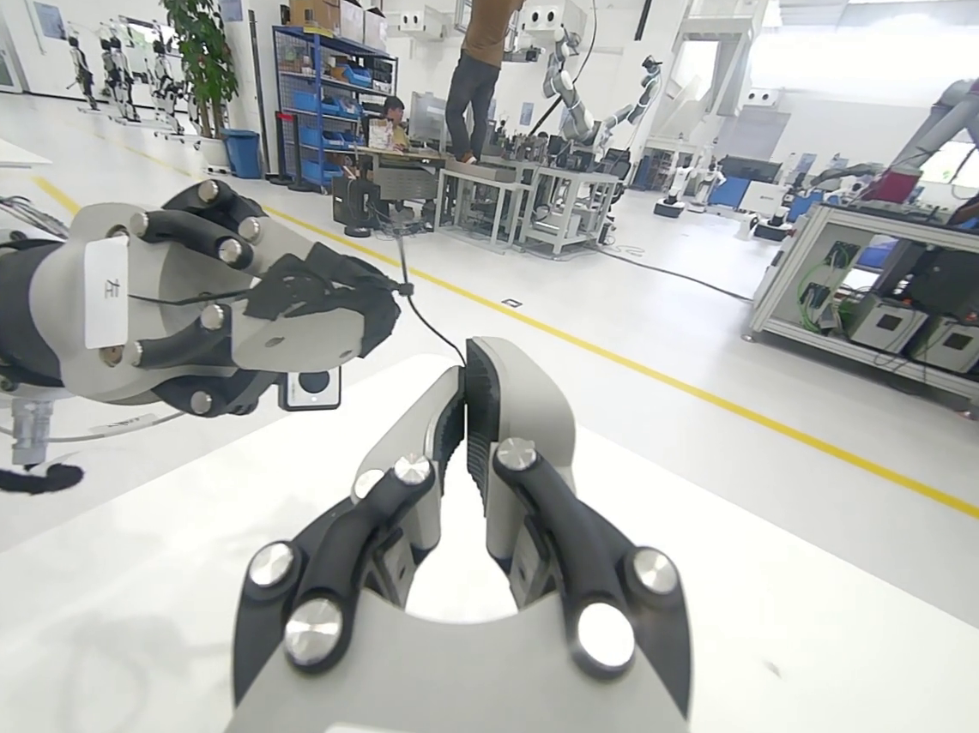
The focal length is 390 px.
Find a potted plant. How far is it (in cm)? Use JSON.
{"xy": [195, 19], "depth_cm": 397.2}
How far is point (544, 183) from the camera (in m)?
3.921
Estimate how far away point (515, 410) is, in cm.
10.1
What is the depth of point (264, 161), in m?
4.590
